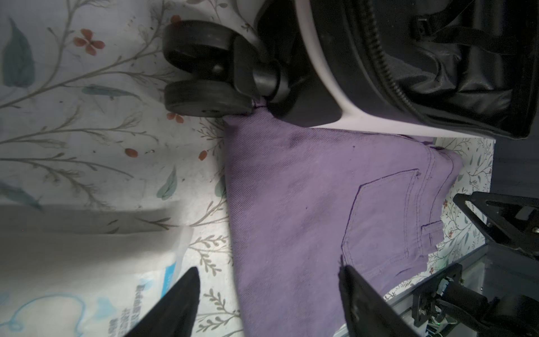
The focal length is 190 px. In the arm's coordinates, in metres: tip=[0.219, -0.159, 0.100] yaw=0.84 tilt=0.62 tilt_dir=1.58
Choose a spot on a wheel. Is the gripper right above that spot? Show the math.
Wheel: at (199, 97)
Where the gripper would land: (221, 221)
Error right in the image ≈ -0.026 m
Error up in the image ≈ 0.087 m
Image right, in the arm's axes = (cos(yaw), sin(yaw)) = (cos(0.84), sin(0.84)) = (0.667, 0.745)
Image up, in the arm's axes = (-sin(yaw), cos(yaw)) = (-0.745, 0.667)
Move = error right · image right + error up · image up = -0.026 · (0.667, 0.745) + 0.087 · (-0.745, 0.667) = (-0.082, 0.039) m
Goal = tip + move = (0.219, -0.159) + (-0.082, 0.039) = (0.137, -0.120) m
Length of the move = √((-0.082)² + 0.039²) = 0.091 m
Lined up (within 0.02 m)? 0.091 ≥ 0.02, so no
